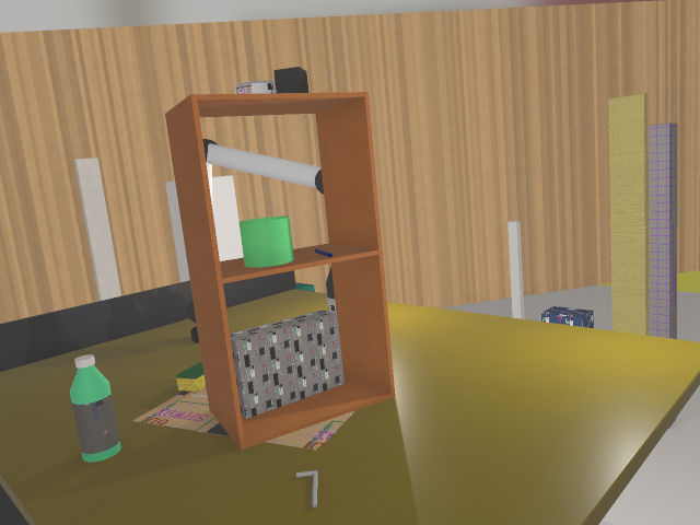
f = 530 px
the sponge @ (191, 378) camera distance ... 46.1 inches.
the point at (256, 266) camera distance ... 36.7 inches.
the box @ (287, 361) camera distance ... 40.6 inches.
the bottle @ (94, 411) camera distance ... 35.3 inches.
the cube @ (291, 80) camera distance ... 35.7 inches.
the point at (311, 175) camera distance ... 52.8 inches.
the point at (187, 399) depth (from camera) ... 44.7 inches.
